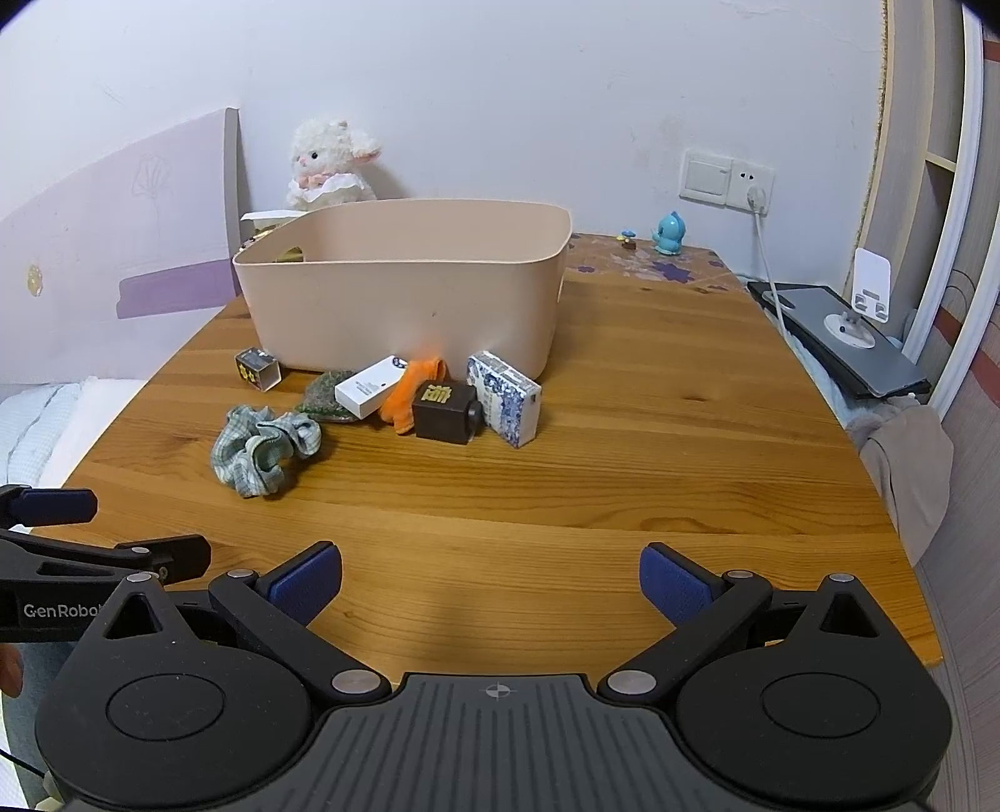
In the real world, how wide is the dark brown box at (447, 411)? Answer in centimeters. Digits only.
4.9
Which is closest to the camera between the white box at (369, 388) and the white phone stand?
white box
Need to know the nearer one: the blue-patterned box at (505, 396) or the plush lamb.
blue-patterned box
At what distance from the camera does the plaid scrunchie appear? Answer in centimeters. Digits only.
27.6
